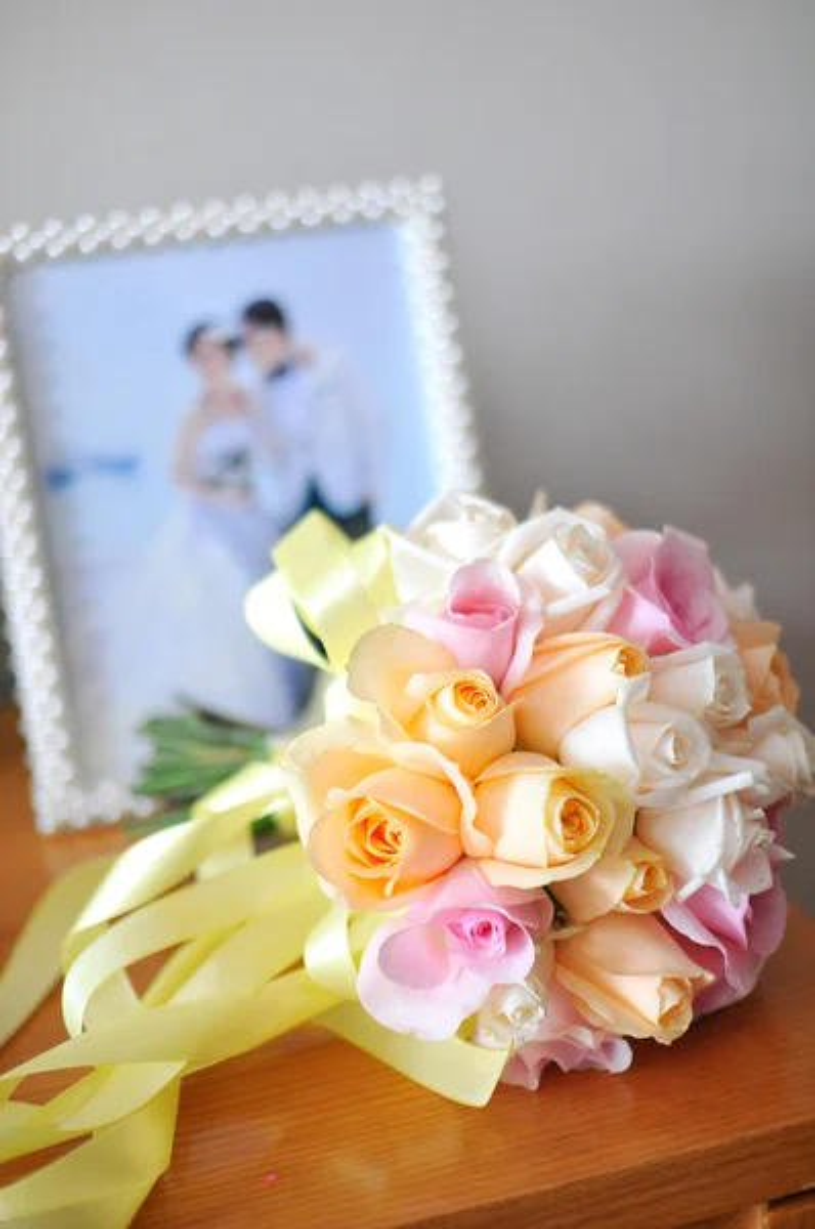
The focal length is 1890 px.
### Is the peach rose at x=375, y=812's width under 100 millimeters? Return a boolean.
True

### What's the biggest dimension of the pink rose at x=451, y=953? Tell me briefly.
56 millimeters end to end.

### Length of the straight line joining the peach rose at x=375, y=812 and the pink rose at x=451, y=953? Tell me briefly.
My estimate is 43 millimeters.

### How far into the scene is the pink rose at x=451, y=953, counting from the camera? Tell me briefly.
Depth: 508 millimeters.

